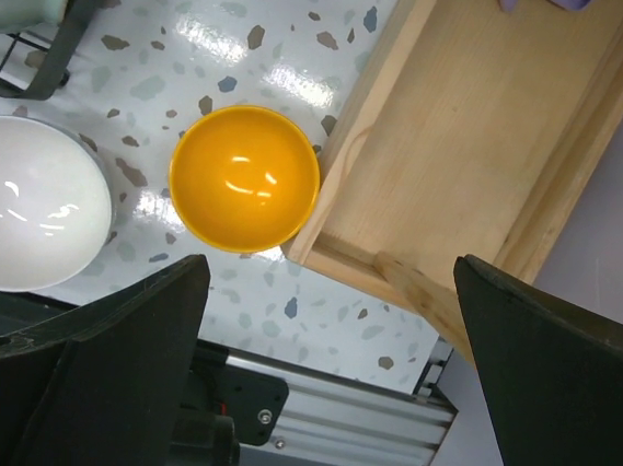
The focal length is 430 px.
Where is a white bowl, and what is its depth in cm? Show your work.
Pixel: (44, 213)
Endpoints: (43, 124), (43, 287)
Span in the image = 287 − 124 = 163 px
Actual span ≈ 12.1 cm
Depth = focal length × actual span ÷ span in the image = 430 × 12.1 ÷ 163 = 31.9 cm
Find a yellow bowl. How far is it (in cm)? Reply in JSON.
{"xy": [243, 167], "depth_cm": 35.2}
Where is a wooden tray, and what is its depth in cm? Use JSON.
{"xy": [482, 113], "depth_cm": 41.9}
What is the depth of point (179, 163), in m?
0.311
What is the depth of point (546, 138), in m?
0.444
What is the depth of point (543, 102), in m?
0.434
